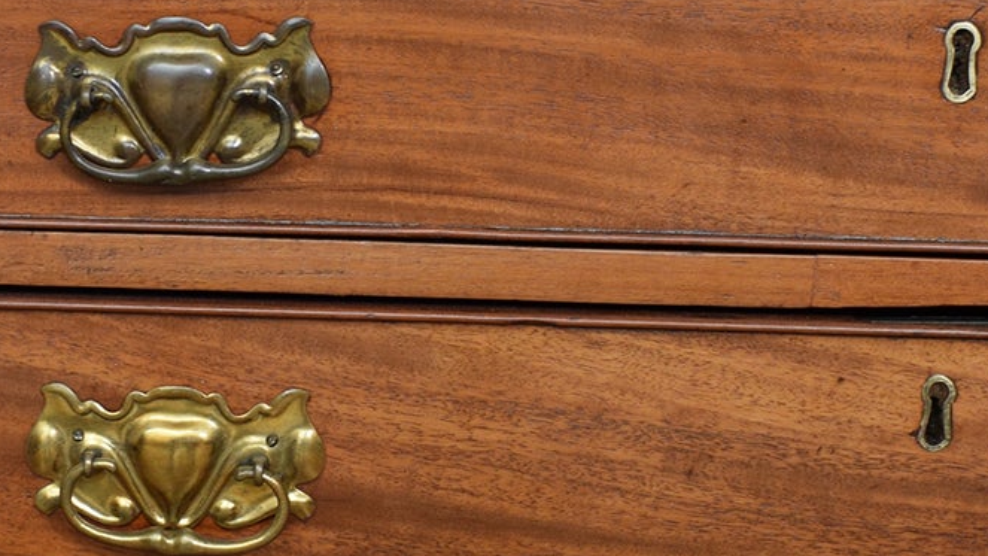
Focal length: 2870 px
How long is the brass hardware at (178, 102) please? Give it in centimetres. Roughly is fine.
Around 10 centimetres
